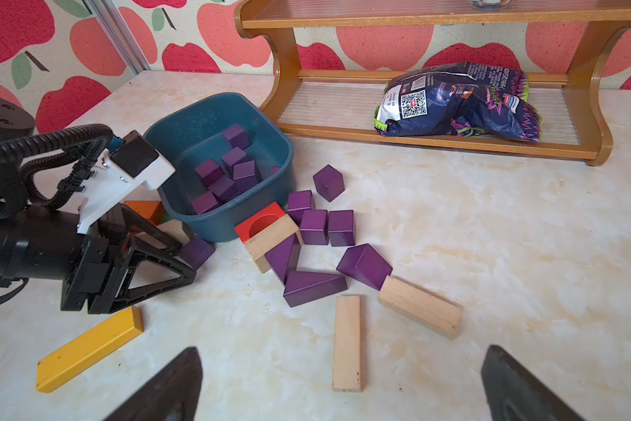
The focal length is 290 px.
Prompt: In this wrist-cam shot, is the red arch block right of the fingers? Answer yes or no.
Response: No.

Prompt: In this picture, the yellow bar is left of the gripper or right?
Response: left

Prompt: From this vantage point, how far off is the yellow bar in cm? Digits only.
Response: 28.9

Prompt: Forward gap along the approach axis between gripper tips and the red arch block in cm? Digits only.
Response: 24.3

